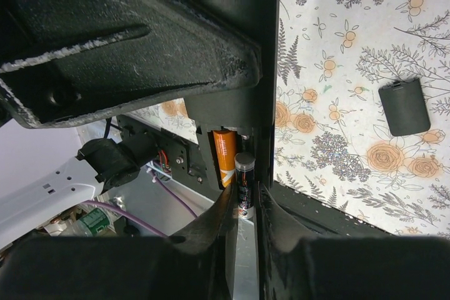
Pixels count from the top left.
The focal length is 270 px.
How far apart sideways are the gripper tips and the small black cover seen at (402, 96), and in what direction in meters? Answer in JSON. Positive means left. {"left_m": -0.159}
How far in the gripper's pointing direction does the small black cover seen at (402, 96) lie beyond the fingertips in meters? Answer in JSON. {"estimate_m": 0.139}
